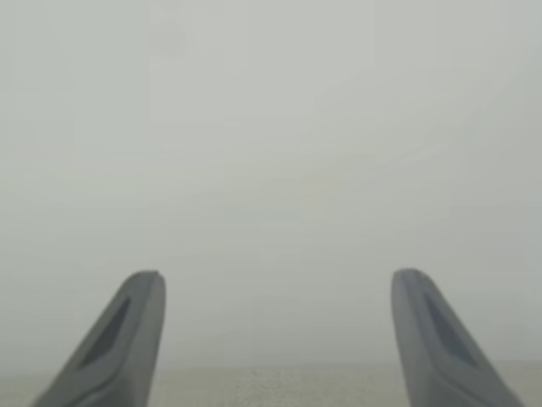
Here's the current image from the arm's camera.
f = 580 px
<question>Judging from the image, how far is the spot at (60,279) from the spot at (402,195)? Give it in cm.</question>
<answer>38.4 centimetres</answer>
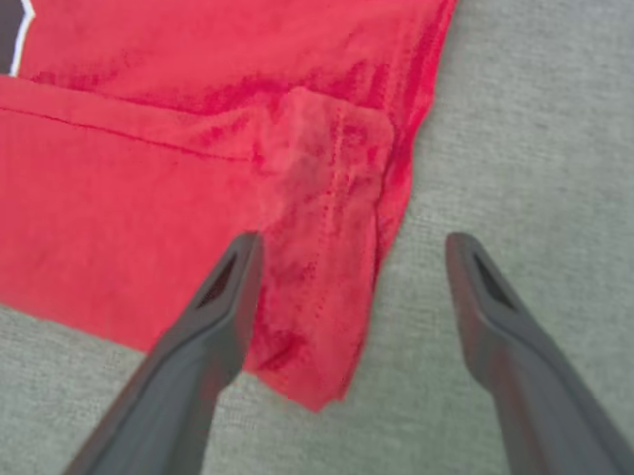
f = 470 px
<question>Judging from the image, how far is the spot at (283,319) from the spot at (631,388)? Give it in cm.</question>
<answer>10.4 centimetres</answer>
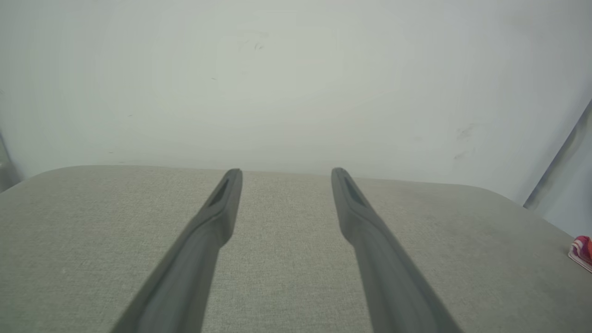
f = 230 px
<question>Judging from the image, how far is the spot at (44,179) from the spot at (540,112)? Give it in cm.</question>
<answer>142.2 centimetres</answer>
